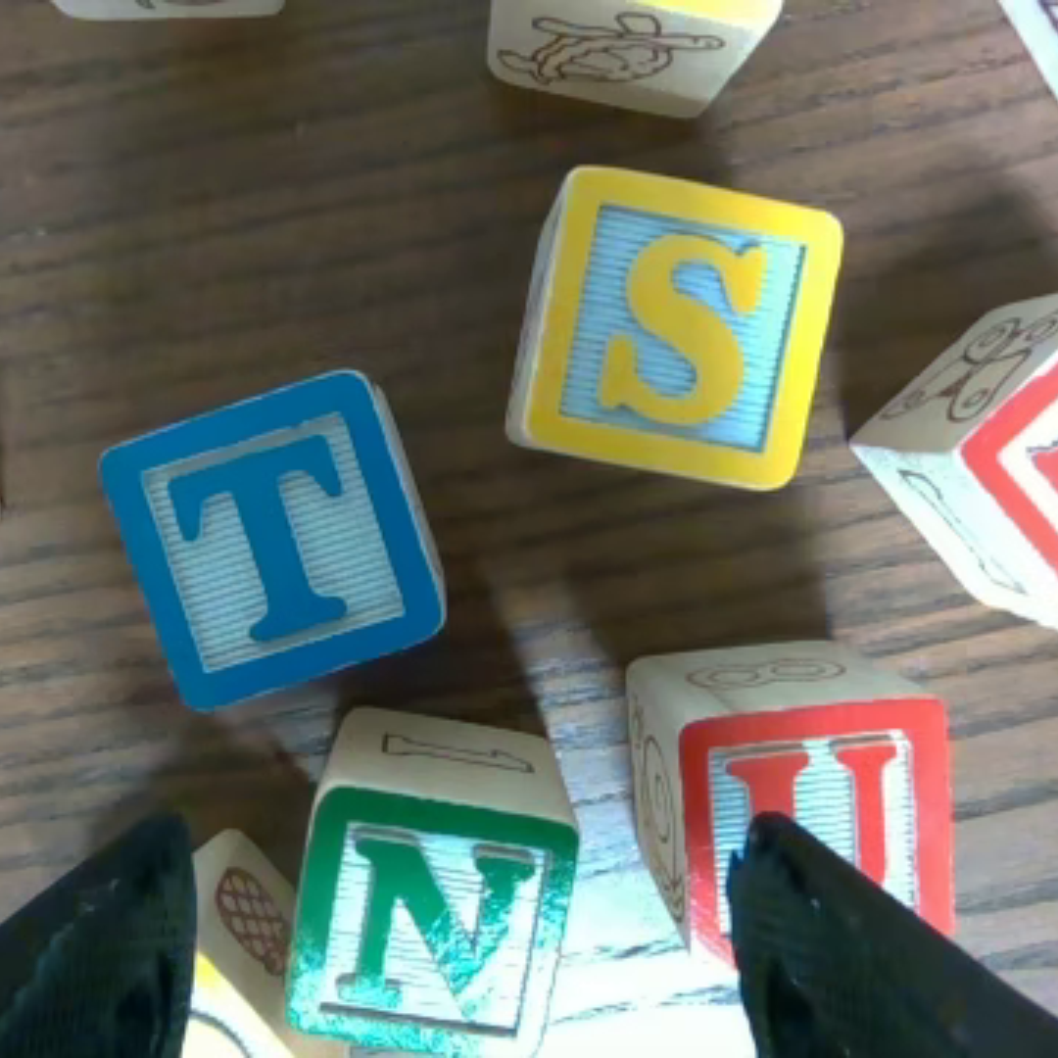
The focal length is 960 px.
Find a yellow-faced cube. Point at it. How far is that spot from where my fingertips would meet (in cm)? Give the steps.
Where the fingertips would meet: pixel (447, 868), depth ≈ 9.5 cm
Yellow-faced cube: pixel (689, 268), depth ≈ 10.0 cm
Forward = object depth − fingertip depth = 10.0 − 9.5 = 0.5 cm
Right of the fingertips ≈ 2.5 cm
Down from the fingertips ≈ -6.1 cm
Total distance = √(forward² + right² + down²) = √(0.5² + 2.5² + (-6.1)²) = 6.6 cm
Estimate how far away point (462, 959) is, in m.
0.106
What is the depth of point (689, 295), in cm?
10.0
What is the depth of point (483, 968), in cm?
10.6
